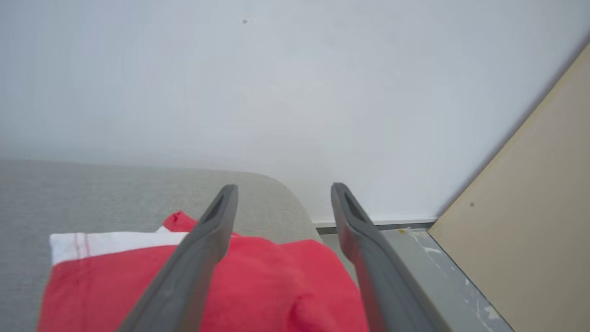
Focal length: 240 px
What's the spatial distance between the panel at (537, 223) and the wall at (272, 89) in inches? -> 32.8 inches.
How far is the panel at (537, 223) from where the picture was taken in inches? -> 25.4 inches.
Please report the distance between the lens and pixel (439, 183). [inches] -> 30.0 inches.
